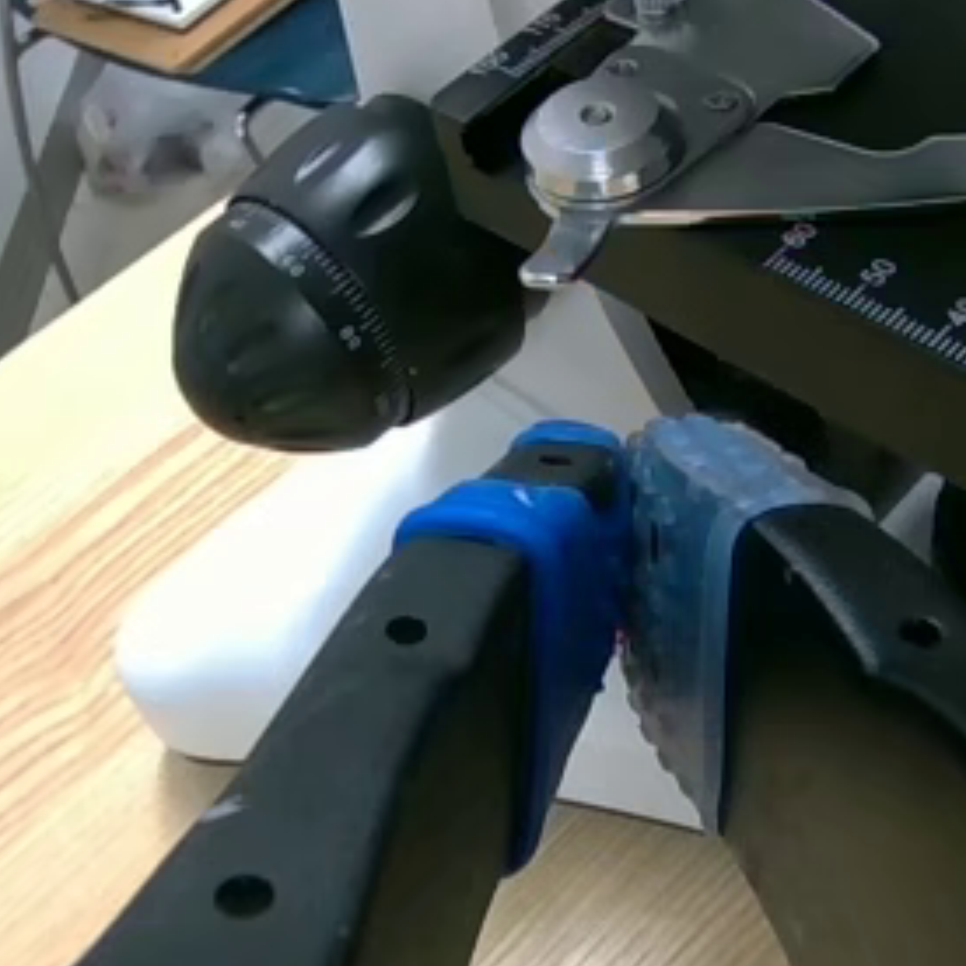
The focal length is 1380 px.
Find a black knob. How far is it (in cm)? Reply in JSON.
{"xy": [348, 278], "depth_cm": 21.9}
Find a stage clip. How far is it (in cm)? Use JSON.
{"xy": [880, 155], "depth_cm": 14.6}
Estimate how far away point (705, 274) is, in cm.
14.6
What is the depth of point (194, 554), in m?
0.313
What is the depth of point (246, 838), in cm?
7.5
